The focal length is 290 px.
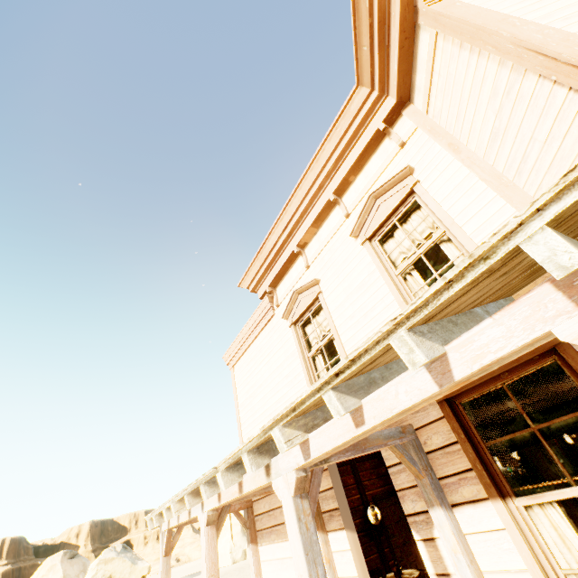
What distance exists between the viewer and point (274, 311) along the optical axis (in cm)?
721

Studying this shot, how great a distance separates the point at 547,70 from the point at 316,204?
153 inches

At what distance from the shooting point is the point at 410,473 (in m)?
3.65

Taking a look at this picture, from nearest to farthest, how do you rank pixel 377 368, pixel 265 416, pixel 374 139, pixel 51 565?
1. pixel 377 368
2. pixel 374 139
3. pixel 265 416
4. pixel 51 565

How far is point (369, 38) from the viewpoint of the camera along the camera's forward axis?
4.18 meters

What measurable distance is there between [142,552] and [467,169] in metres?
113

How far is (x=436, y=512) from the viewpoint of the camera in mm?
3156

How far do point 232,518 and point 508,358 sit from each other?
155ft

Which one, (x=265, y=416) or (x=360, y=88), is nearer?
(x=360, y=88)

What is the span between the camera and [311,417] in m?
2.51

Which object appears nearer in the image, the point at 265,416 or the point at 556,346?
the point at 556,346

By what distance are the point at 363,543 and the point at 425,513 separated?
5632mm

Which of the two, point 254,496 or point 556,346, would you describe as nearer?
point 556,346

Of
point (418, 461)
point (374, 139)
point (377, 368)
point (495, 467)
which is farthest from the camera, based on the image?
point (374, 139)

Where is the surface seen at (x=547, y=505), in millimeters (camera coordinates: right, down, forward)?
(2410, 2014, 2691)

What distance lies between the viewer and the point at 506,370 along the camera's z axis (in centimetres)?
299

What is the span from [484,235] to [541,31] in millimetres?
1802

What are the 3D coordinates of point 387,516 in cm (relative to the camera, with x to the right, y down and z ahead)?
(286, 657, 836)

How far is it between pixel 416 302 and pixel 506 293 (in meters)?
1.63

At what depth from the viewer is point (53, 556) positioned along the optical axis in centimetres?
2998

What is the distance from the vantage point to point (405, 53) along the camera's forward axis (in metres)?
4.01

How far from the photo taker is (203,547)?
388 centimetres

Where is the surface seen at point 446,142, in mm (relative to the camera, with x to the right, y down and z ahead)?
(2102, -1958, 3855)
